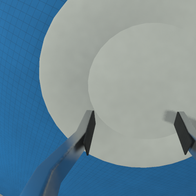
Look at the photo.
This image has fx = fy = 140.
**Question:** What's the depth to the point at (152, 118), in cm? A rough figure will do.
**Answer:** About 15 centimetres.

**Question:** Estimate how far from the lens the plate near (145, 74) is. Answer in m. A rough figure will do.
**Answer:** About 0.13 metres.

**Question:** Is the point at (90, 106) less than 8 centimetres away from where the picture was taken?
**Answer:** No.

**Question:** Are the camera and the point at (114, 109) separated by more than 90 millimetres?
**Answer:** Yes.

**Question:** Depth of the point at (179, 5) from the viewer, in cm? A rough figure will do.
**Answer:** About 9 centimetres.

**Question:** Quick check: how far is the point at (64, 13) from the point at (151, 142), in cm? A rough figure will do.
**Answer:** About 17 centimetres.

